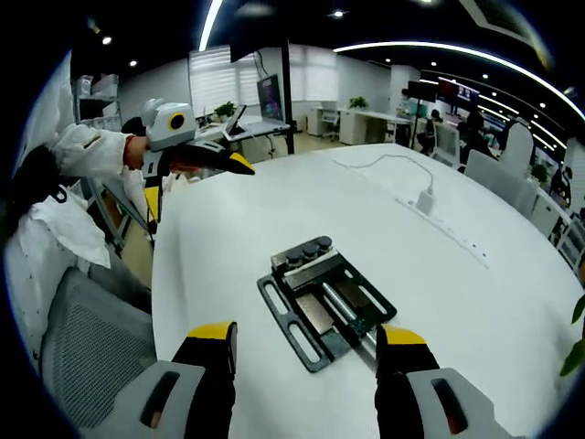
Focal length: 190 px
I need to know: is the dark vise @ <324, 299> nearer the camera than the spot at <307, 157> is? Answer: Yes.
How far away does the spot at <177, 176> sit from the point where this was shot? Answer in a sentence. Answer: That's 89.4 cm.
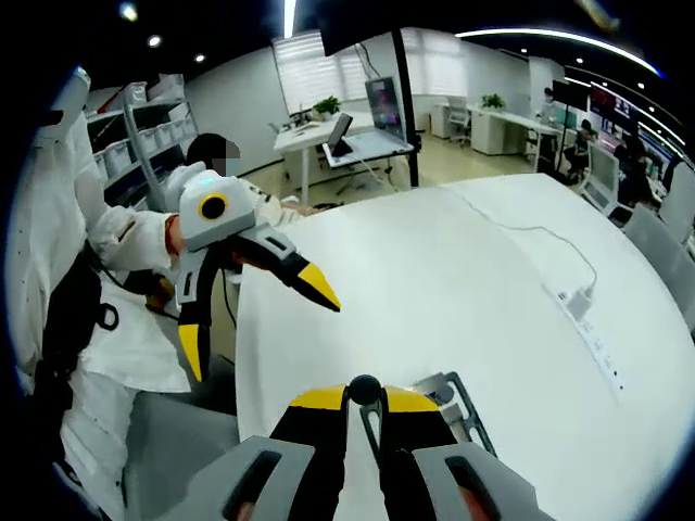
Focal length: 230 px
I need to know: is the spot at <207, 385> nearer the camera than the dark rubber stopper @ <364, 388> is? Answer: No.
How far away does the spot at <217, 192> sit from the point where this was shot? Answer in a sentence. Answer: That's 16.1 cm.
